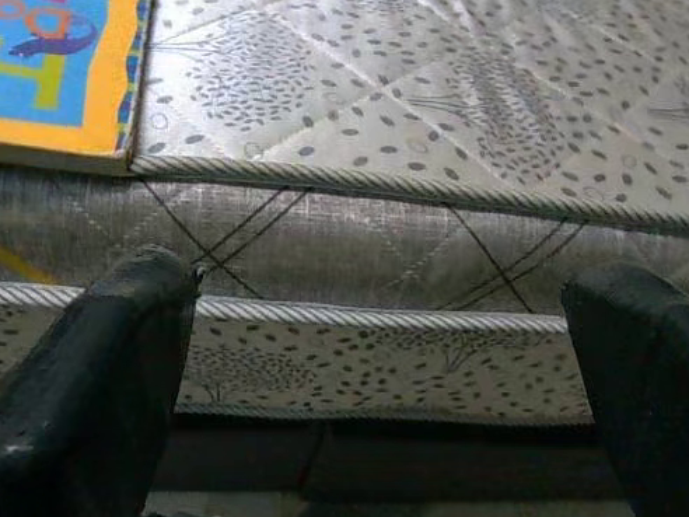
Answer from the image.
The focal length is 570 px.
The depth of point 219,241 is 27.2 cm.
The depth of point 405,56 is 35.2 cm.
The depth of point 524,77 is 36.4 cm.
